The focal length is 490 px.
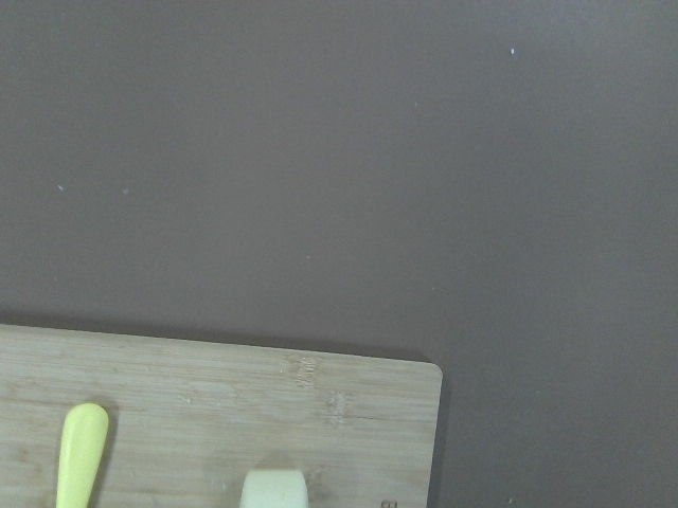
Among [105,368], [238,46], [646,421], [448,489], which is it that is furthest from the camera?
[646,421]

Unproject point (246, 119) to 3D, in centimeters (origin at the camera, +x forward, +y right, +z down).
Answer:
(29.5, -5.6, -8.3)

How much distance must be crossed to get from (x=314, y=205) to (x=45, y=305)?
0.544ft

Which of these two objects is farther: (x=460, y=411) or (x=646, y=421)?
(x=646, y=421)

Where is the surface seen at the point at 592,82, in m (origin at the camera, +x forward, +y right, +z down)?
(0.326, 0.168, -0.116)

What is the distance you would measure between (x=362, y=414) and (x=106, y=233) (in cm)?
18.4

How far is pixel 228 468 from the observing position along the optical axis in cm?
28.3

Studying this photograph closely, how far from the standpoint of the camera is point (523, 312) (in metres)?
0.33

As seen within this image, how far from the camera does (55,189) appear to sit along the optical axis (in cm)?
28.2

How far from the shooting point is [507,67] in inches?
12.49

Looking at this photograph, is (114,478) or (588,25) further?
(588,25)

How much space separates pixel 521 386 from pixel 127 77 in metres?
0.31

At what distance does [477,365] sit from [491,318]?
0.03 metres

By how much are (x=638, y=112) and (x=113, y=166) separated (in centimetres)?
33.9

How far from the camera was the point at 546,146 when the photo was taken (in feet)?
1.06

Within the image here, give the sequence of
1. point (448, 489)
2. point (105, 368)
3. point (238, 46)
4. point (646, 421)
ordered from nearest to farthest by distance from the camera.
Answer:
point (105, 368), point (238, 46), point (448, 489), point (646, 421)

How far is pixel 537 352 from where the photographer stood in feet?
1.07

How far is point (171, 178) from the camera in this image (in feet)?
0.95

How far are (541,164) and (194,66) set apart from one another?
227 mm

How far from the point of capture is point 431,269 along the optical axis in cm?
31.5

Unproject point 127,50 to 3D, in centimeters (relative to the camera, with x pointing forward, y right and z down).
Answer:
(28.5, -12.3, -12.0)

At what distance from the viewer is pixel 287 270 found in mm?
302
